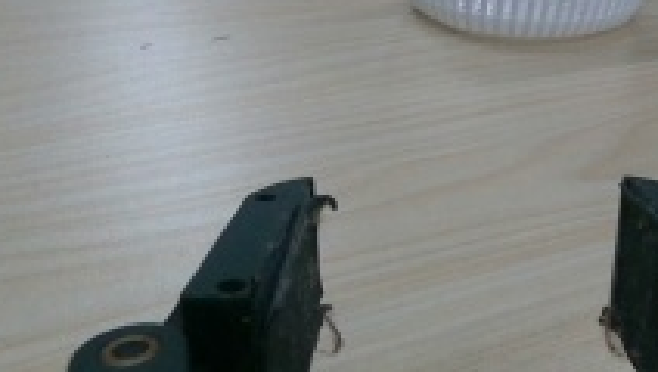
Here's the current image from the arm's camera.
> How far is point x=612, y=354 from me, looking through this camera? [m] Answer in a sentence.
The distance from the camera to point x=612, y=354 is 0.161 meters.
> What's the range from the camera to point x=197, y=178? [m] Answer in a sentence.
Point x=197, y=178 sits 0.228 meters from the camera.
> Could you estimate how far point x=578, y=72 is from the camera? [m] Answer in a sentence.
The distance from the camera to point x=578, y=72 comes out to 0.288 meters.
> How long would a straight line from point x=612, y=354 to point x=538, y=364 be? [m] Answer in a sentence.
Between point x=612, y=354 and point x=538, y=364, the distance is 0.020 meters.
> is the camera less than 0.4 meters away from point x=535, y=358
Yes
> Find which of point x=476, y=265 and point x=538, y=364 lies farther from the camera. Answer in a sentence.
Of point x=476, y=265 and point x=538, y=364, the more distant from the viewpoint is point x=476, y=265.
